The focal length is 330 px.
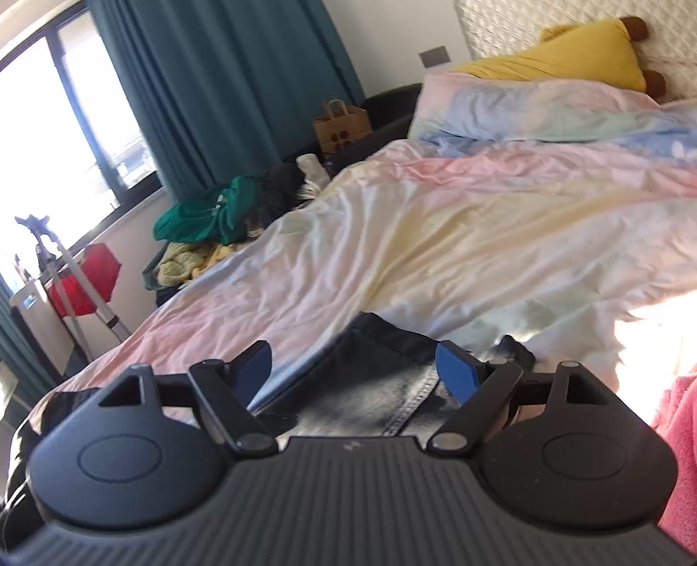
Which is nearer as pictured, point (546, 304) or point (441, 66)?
point (546, 304)

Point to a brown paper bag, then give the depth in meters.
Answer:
(341, 127), 1.596 meters

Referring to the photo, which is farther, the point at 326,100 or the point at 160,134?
the point at 326,100

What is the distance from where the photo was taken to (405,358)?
32.6 centimetres

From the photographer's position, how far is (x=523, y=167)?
1.733 feet

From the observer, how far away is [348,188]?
770 millimetres

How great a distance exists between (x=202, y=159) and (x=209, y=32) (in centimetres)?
74.9

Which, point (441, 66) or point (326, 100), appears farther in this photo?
point (326, 100)

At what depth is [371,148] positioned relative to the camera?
1.167m

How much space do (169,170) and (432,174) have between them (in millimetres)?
1412

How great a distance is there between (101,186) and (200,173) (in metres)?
0.663

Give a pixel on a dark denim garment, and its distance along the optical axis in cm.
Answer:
(384, 388), 30.7 cm

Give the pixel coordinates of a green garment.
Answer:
(205, 214)

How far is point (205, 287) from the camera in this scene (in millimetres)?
658

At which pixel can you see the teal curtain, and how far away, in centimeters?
(214, 80), 145.2 centimeters

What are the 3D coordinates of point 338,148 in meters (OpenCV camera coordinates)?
(-0.055, -0.720, 1.685)

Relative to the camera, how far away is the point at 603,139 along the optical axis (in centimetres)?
46.0

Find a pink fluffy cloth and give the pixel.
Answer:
(683, 437)

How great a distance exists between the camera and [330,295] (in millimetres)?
492

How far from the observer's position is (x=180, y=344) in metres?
0.548

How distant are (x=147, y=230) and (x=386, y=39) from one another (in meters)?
1.662

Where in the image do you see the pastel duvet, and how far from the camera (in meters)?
(437,241), 0.480 meters

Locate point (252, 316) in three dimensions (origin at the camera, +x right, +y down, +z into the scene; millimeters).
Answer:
(-156, 56, 531)
